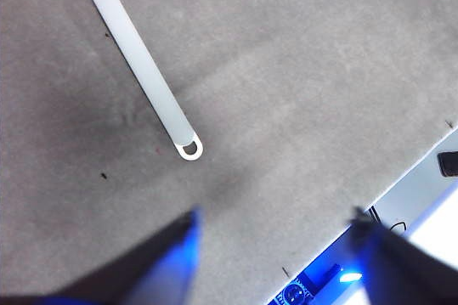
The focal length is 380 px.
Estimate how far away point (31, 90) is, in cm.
29.9
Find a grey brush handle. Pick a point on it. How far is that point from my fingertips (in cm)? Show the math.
Where the fingertips would meet: pixel (274, 220), depth ≈ 13.3 cm
Grey brush handle: pixel (114, 14), depth ≈ 30.9 cm
Ahead = object depth - fingertip depth = 30.9 - 13.3 = 17.6 cm
Right of the fingertips ≈ -12.8 cm
Down from the fingertips ≈ -12.9 cm
Distance = √(ahead² + right² + down²) = √(17.6² + (-12.8)² + (-12.9)²) = 25.3 cm
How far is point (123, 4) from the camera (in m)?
0.341
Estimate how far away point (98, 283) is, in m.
0.083
